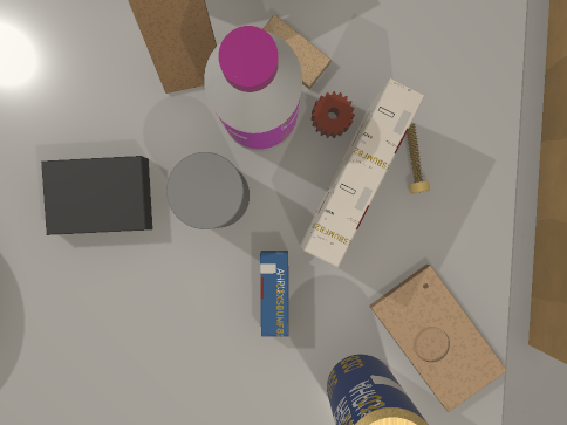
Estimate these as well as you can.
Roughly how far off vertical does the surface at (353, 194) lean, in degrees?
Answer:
90 degrees
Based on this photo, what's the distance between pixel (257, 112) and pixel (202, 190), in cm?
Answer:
7.4 cm
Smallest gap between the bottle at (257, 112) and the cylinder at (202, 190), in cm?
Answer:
1.7 cm
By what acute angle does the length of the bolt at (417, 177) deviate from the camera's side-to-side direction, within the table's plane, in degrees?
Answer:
81 degrees
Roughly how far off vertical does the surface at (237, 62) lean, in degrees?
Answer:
90 degrees
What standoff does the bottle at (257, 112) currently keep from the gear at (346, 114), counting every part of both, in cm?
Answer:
1.1 cm
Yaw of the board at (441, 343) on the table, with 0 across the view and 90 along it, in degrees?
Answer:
54 degrees
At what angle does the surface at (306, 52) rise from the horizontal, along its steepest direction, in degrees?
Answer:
0 degrees
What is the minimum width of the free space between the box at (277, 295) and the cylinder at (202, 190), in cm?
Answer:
3.0 cm
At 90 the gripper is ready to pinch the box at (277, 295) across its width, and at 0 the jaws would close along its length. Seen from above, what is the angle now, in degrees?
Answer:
90 degrees
